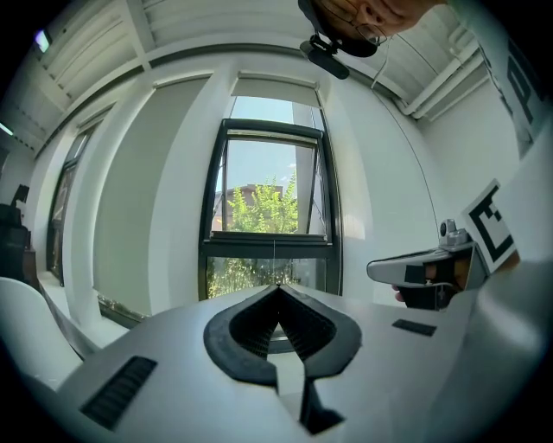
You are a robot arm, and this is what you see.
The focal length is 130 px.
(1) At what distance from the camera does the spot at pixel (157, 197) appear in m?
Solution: roughly 0.360 m
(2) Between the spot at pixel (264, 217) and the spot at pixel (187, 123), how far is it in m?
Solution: roughly 0.684 m
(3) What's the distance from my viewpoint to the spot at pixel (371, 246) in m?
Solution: roughly 0.486 m
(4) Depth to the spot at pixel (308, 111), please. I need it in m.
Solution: roughly 1.014 m
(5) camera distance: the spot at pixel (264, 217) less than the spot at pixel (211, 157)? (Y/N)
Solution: N
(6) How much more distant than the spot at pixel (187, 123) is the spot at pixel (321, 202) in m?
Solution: roughly 0.415 m
